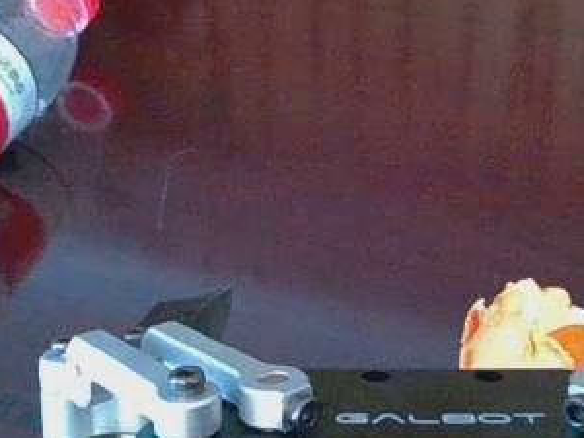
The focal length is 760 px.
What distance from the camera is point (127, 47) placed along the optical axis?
42.6 cm

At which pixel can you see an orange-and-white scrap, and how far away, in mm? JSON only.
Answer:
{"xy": [528, 326], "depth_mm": 234}

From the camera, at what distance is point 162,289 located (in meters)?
0.290

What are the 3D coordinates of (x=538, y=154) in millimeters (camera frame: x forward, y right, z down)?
(329, 110, -28)

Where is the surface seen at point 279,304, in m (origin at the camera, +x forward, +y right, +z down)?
(0.279, -0.004, 0.030)

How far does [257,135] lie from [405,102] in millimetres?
75

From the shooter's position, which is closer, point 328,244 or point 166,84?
point 328,244

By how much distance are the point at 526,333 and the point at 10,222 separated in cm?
20.8

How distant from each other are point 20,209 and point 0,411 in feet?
0.325

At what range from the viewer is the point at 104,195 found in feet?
1.089

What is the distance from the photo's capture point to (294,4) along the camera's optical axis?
0.453 meters

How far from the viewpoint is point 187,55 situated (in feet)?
1.358

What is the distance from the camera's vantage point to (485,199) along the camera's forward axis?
0.310 metres

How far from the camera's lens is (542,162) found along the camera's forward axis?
0.324m

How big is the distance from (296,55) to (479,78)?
0.099m

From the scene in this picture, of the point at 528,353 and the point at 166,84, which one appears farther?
the point at 166,84

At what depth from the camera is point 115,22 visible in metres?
0.450

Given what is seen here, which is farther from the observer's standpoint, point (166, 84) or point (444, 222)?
point (166, 84)
